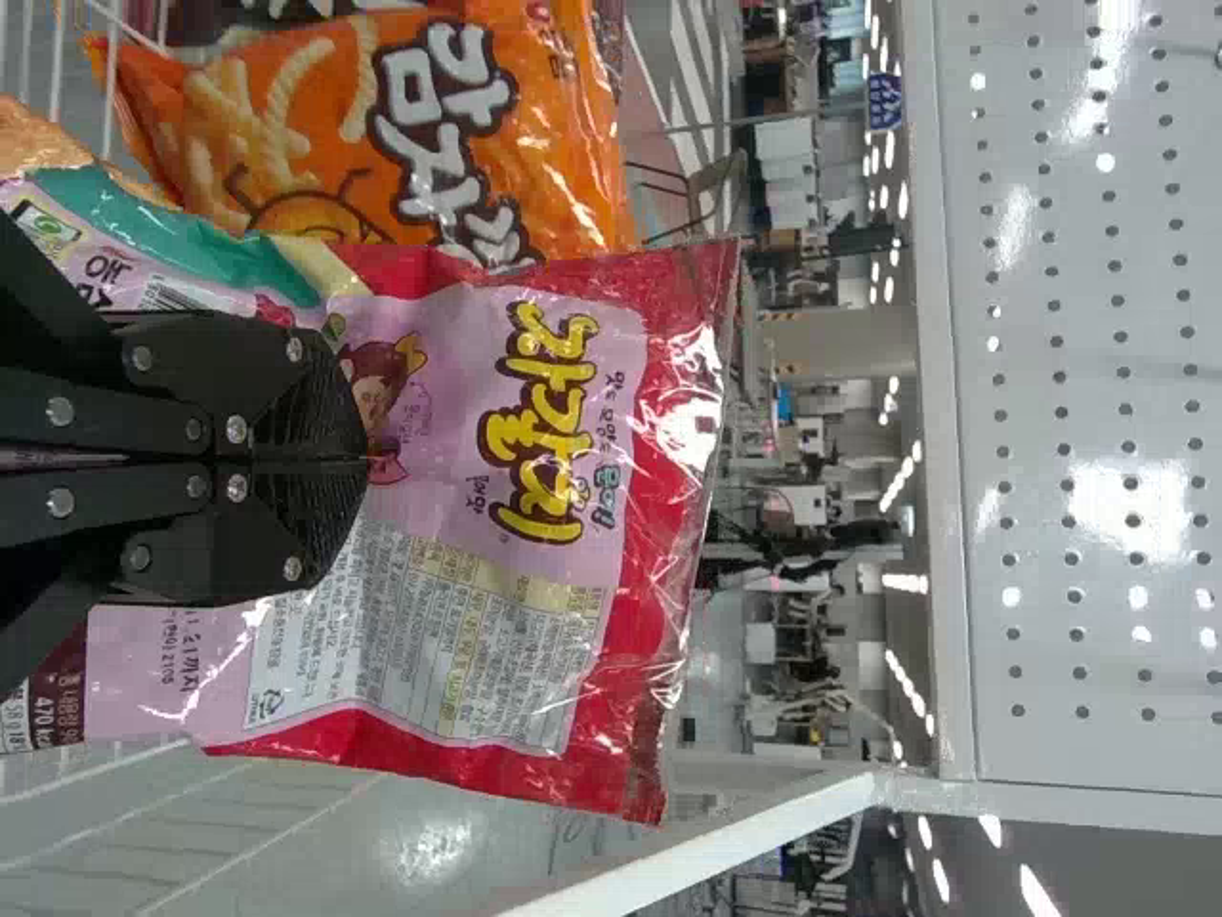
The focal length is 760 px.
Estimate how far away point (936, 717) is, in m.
0.319
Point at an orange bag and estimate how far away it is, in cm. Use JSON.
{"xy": [451, 125], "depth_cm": 34.2}
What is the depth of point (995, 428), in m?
0.327
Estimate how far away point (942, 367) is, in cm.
33.4
